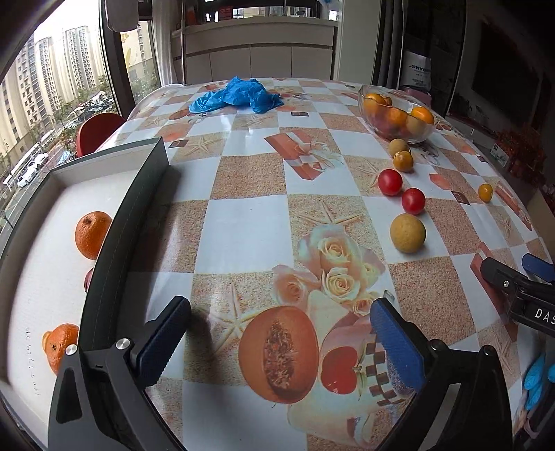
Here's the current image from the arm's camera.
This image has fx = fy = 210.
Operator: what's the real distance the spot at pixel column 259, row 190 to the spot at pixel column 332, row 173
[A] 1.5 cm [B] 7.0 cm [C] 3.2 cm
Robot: [B]
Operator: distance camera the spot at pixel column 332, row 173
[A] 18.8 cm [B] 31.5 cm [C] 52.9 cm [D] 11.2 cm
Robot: [A]
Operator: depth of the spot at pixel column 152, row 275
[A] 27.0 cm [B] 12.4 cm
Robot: [B]
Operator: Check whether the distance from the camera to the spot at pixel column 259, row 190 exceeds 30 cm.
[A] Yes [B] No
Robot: [B]
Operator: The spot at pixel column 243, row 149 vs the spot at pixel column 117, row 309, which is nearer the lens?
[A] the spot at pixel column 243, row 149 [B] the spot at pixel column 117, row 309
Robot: [B]
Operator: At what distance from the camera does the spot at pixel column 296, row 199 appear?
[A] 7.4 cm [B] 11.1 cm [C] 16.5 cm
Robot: [C]
